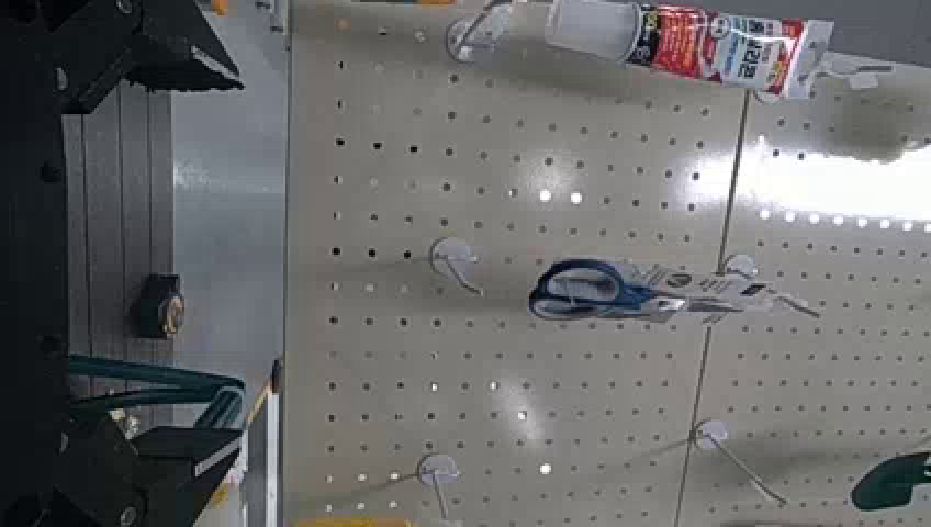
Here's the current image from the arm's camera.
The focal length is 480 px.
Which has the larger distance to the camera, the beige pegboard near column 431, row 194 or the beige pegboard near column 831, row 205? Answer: the beige pegboard near column 831, row 205
